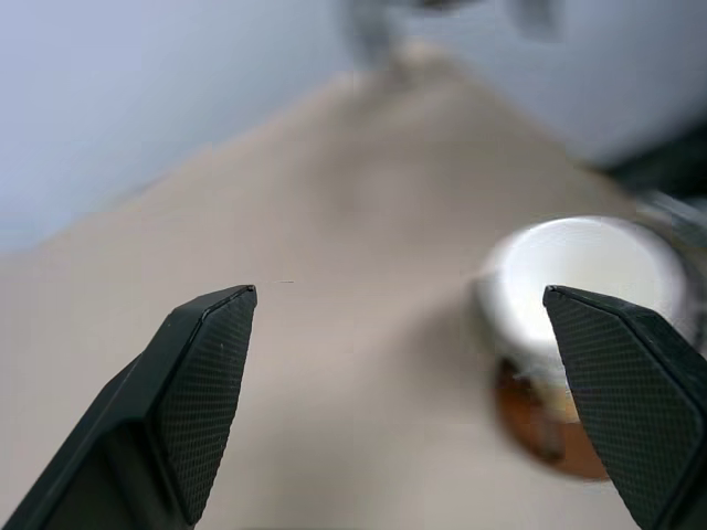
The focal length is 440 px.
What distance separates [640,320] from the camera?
73 mm

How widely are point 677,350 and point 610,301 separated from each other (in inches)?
0.67

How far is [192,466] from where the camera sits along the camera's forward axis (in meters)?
0.067

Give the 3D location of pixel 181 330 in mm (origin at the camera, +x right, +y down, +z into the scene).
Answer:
(-28, 10, 70)

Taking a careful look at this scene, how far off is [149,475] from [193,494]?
0.44 inches

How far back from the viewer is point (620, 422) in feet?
0.241

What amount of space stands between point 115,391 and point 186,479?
0.017 meters

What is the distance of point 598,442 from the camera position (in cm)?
8.1

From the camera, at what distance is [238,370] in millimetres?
90

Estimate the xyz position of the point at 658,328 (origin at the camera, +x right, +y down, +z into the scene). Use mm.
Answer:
(51, 10, 72)

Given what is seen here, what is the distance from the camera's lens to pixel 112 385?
0.063 m

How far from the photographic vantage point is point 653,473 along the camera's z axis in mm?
65

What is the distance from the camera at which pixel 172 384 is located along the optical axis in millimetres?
61

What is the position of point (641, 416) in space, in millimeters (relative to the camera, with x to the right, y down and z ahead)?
(46, 24, 68)

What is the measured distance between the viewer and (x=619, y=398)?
2.91 inches

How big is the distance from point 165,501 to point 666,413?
7.4 cm

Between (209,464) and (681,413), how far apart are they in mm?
72
